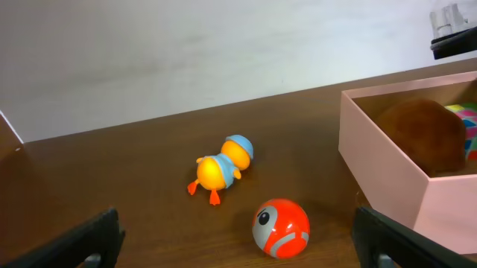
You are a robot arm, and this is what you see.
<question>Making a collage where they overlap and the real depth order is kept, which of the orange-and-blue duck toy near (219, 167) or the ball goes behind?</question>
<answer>the orange-and-blue duck toy</answer>
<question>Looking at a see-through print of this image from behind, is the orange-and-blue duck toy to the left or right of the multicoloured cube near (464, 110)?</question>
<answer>right</answer>
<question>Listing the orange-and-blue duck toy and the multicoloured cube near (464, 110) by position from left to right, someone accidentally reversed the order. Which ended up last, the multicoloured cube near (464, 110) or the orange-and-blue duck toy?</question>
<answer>the orange-and-blue duck toy</answer>
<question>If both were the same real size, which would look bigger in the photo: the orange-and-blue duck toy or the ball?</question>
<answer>the ball</answer>
